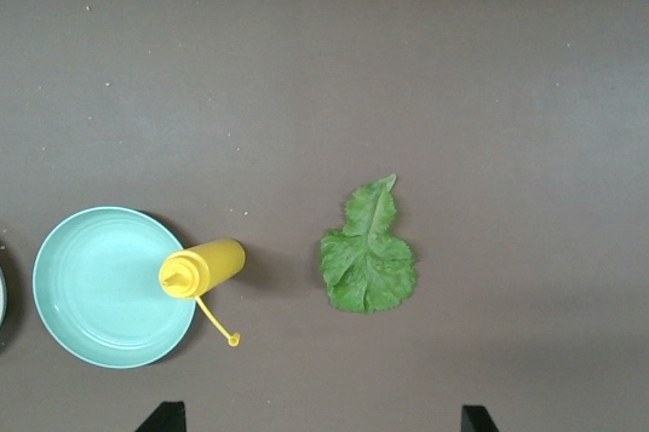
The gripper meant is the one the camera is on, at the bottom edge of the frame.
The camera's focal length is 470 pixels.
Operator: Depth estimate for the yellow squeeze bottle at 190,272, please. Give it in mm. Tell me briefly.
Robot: It's 425 millimetres away.
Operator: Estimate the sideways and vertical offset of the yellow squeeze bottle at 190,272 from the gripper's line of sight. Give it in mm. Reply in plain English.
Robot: 140 millimetres to the left and 4 millimetres up to line up with the yellow squeeze bottle at 190,272.
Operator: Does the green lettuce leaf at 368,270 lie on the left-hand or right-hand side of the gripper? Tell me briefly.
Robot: Easy: right.
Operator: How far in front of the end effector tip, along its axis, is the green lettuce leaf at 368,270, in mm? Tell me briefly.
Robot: Still 403 millimetres.
